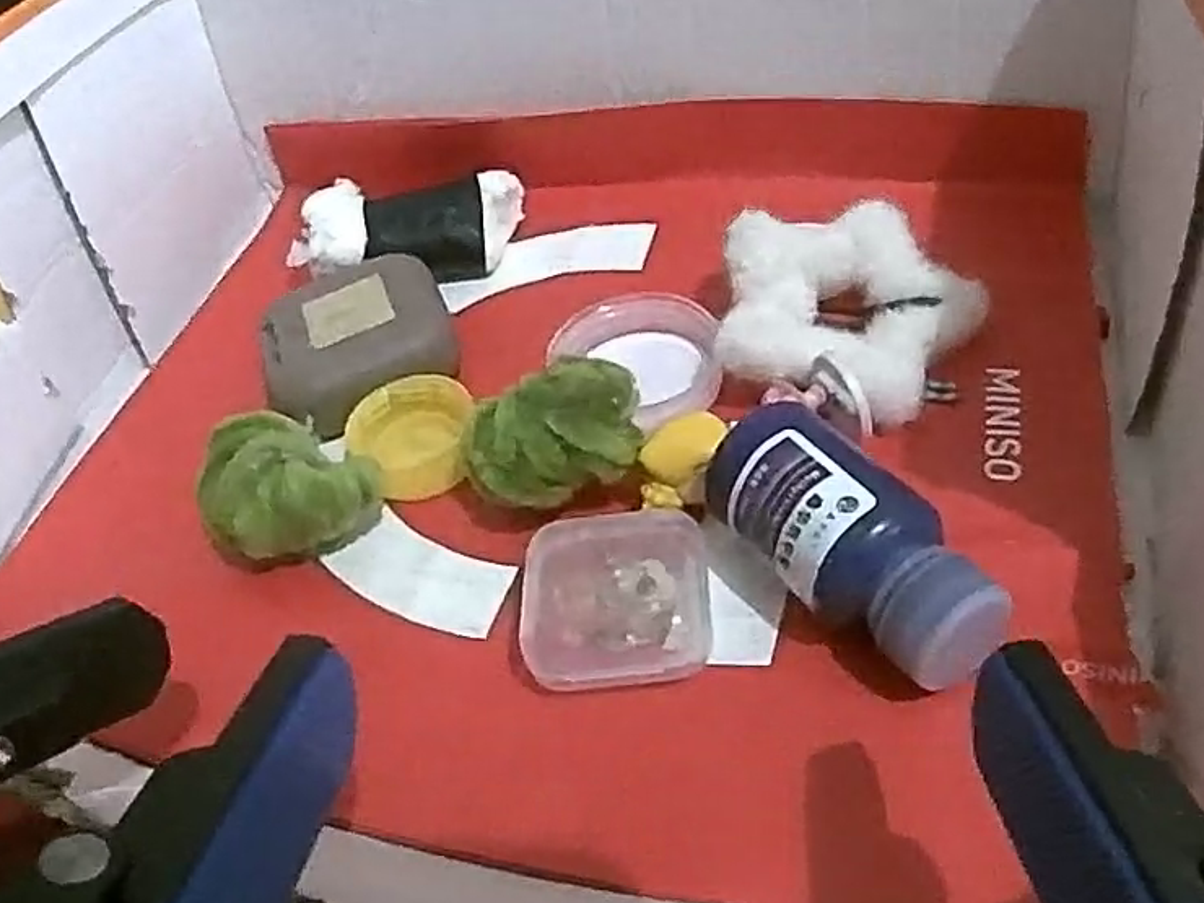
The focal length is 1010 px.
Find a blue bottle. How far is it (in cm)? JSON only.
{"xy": [855, 537], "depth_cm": 15.9}
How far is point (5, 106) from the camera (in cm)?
20.9
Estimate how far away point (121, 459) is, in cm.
24.2
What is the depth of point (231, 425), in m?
0.204
